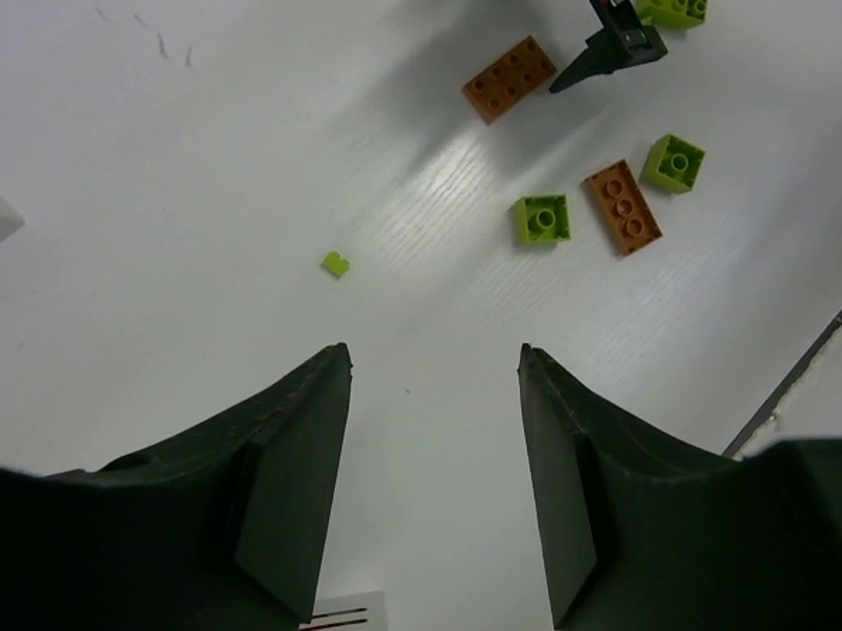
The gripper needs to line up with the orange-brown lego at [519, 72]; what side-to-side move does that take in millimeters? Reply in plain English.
53 mm to the right.
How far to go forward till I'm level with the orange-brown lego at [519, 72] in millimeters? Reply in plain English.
288 mm or so.
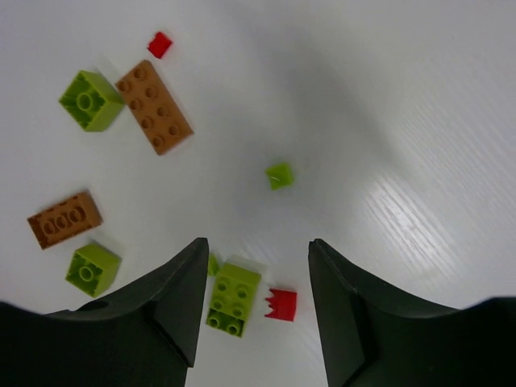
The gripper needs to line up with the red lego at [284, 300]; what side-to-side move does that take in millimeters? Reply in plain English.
18 mm to the right.
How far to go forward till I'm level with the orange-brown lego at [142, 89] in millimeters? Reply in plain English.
132 mm or so.
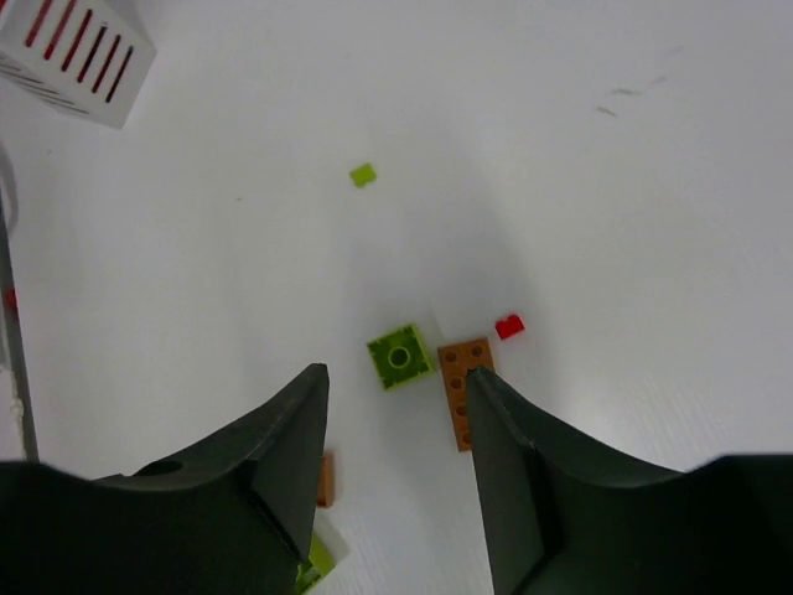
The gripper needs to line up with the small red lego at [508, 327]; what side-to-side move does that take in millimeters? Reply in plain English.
66 mm to the right.
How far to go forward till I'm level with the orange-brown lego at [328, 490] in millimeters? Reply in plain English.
29 mm or so.
